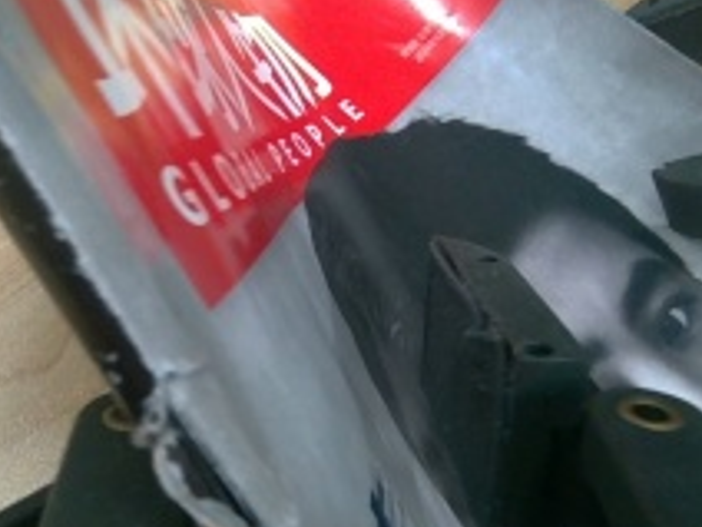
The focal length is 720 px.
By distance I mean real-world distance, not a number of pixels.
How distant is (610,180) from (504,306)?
0.353ft

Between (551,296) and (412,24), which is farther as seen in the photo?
(412,24)

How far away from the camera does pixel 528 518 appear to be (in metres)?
0.082

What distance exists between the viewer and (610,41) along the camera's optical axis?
192 millimetres

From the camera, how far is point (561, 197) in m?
0.175

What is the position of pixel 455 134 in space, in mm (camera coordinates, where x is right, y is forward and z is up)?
(25, 178, 31)

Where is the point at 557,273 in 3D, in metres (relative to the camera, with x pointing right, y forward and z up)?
(0.045, 0.164, -0.002)

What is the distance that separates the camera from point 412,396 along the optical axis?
4.83 inches

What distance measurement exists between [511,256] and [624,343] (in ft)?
0.094

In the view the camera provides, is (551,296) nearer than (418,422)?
No

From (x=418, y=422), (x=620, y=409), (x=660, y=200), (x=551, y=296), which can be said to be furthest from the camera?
(x=660, y=200)

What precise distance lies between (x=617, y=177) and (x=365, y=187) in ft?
0.212

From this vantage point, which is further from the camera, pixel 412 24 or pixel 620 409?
pixel 412 24

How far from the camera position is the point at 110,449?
67mm

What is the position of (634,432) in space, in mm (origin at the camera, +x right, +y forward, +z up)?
(26, 69, -16)

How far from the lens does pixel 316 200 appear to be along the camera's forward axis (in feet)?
0.490

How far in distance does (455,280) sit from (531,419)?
2.2cm

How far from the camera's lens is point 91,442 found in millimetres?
68

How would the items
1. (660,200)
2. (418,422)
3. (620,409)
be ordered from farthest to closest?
(660,200)
(418,422)
(620,409)

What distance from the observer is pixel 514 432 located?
7.8 centimetres

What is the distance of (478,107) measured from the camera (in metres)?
0.184

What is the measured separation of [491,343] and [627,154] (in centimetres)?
12.1

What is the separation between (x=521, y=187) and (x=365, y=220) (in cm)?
4.3
